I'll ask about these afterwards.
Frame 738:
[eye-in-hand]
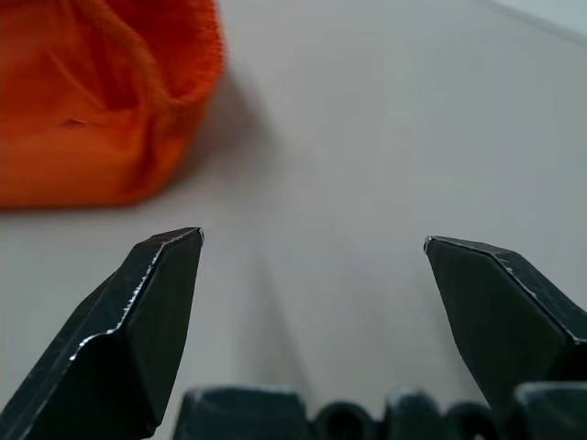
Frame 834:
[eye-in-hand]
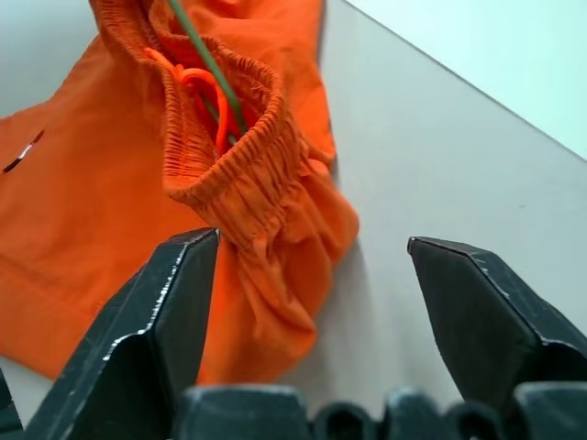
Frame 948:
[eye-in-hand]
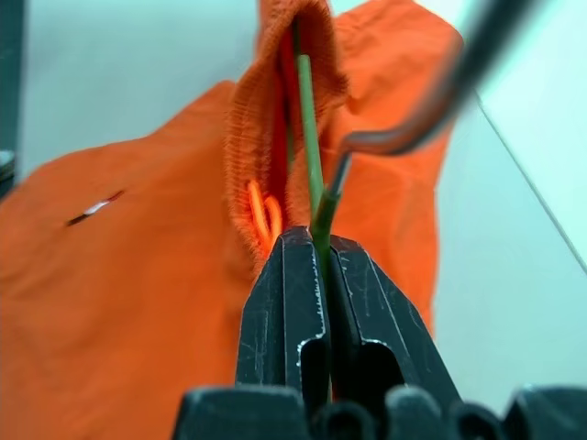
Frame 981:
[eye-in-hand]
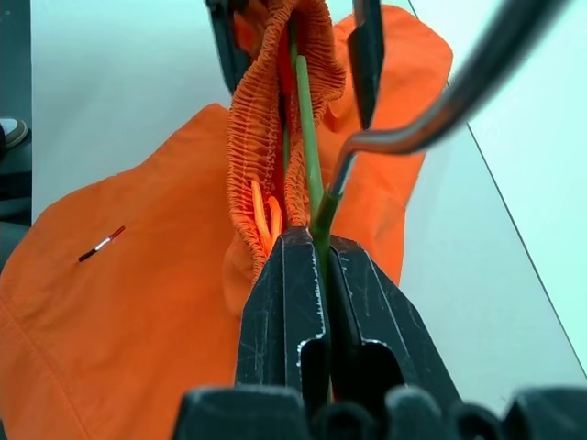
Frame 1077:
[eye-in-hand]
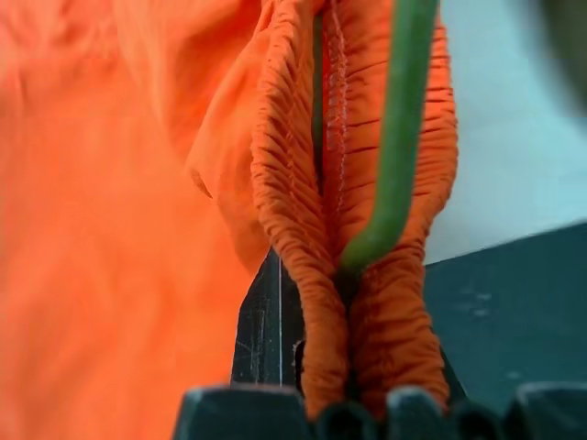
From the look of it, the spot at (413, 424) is five centimetres from the camera.
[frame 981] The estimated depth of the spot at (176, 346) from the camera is twenty-two centimetres.
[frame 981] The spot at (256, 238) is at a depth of thirteen centimetres.
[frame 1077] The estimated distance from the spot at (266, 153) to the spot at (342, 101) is three centimetres.
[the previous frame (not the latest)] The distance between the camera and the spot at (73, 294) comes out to twenty-two centimetres.
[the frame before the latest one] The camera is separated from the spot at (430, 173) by thirty-one centimetres.
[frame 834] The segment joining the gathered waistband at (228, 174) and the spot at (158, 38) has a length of twelve centimetres.
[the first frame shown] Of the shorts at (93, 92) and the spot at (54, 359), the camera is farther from the shorts at (93, 92).
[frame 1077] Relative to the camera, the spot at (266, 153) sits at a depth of seven centimetres.
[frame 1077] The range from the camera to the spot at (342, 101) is nine centimetres.
